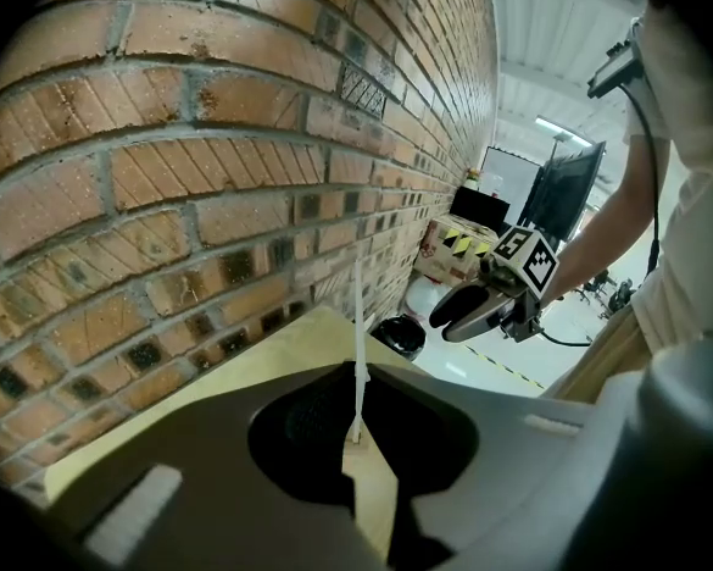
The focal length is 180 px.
Operator: What distance separates the spot at (x=513, y=376) from the camera (cm)? Number only.
Robot: 115.6
Operator: What distance separates the spot at (x=233, y=284) from the camera (cm)? Number only.
Robot: 20.8
Operator: What distance separates the spot at (x=346, y=172) from the camera (cm)? Number only.
Robot: 27.1
Operator: What distance separates the spot at (x=438, y=361) from the camera (cm)? Number only.
Robot: 118.6
Operator: What distance separates the spot at (x=443, y=245) from the camera (cm)? Number only.
Robot: 90.9
Operator: What distance separates the spot at (x=305, y=336) from the camera (cm)? Number only.
Robot: 31.1
Operator: Does the gap between the lens and the spot at (x=427, y=149) exceed 80 cm? True or false?
Robot: False
